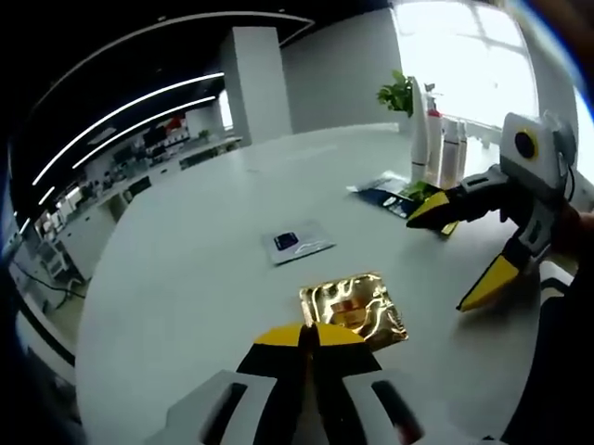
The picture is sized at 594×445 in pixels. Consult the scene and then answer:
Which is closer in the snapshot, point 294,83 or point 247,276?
point 247,276

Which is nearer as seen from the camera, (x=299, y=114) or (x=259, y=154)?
(x=259, y=154)

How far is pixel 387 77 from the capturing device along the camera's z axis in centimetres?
162.5

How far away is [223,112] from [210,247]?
15.794 ft

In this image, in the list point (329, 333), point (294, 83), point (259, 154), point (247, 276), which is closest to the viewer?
point (329, 333)

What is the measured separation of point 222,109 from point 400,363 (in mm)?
5046

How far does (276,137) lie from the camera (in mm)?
2611

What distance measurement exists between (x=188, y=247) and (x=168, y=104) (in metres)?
5.019

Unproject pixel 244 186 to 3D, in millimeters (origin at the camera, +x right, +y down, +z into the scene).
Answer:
(-121, -91, 367)

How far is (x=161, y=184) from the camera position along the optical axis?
2.108ft

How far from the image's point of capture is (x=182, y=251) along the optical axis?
0.210 m

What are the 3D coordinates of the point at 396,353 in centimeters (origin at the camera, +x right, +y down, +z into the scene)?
(5.5, 7.3, 9.3)

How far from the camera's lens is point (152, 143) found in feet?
10.152

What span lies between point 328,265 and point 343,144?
1.884ft

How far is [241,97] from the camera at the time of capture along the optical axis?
208.5 cm

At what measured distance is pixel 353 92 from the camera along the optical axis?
205.0cm

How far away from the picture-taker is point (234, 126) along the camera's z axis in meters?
2.581
